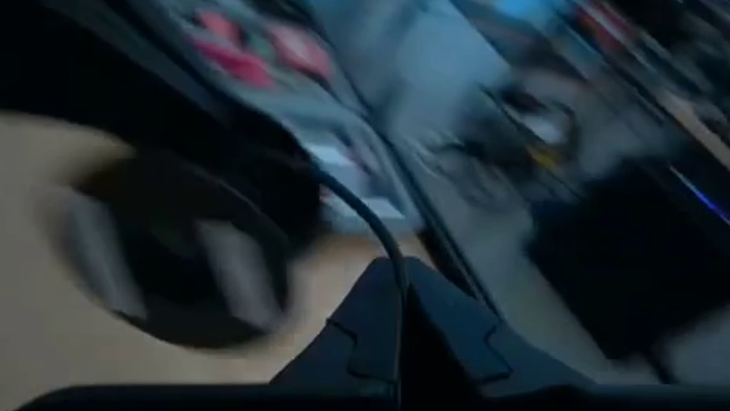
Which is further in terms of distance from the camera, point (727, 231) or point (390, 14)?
point (390, 14)

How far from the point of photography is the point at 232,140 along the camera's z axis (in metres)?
0.134

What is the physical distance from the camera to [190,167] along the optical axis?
13.2 centimetres

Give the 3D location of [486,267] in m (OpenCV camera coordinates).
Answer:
(0.448, 0.229, 1.910)

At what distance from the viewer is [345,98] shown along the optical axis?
48.0cm

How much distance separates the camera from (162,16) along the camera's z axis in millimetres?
134

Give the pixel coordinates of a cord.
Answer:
[389, 242]

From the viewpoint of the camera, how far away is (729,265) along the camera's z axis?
165.7cm

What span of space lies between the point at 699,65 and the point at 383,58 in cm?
144.8

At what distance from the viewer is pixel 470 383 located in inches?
2.35

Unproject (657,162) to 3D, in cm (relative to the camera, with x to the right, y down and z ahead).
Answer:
(108.2, -16.0, 190.9)

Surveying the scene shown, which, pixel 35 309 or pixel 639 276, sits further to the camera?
pixel 639 276

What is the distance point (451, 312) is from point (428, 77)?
109.65 inches

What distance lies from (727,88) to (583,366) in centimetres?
138.3

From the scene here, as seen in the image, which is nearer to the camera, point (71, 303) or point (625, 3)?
point (71, 303)

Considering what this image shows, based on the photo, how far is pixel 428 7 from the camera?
11.429 ft

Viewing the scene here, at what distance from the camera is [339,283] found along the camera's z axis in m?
0.357

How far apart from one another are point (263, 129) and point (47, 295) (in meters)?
0.180
